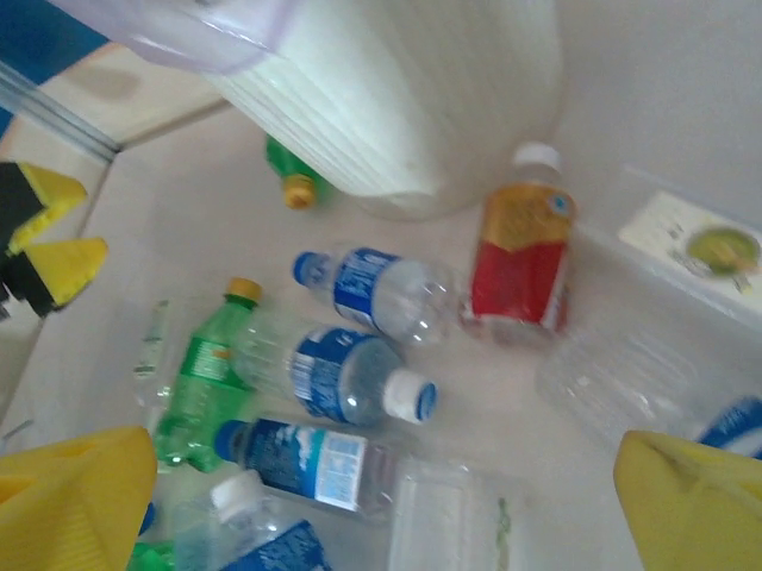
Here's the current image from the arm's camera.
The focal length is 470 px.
If each were laid down on its own shelf, which would need the shorter shelf, the blue-labelled bottle at x=345, y=374 or the white cap at x=408, y=391?
The white cap
If both sat the same distance from one lamp, which of the white cap at x=408, y=391 or the blue-labelled bottle at x=345, y=374 would cast the smaller shadow?
The white cap
